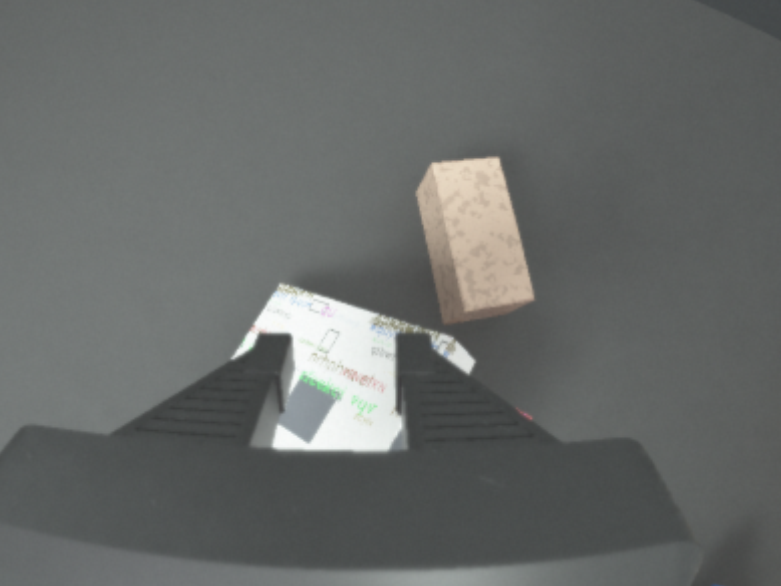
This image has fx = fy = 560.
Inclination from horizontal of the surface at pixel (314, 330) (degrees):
48 degrees
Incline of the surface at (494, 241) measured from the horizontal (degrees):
0 degrees
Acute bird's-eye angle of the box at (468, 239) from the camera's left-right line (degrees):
80 degrees
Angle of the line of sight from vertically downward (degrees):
15 degrees
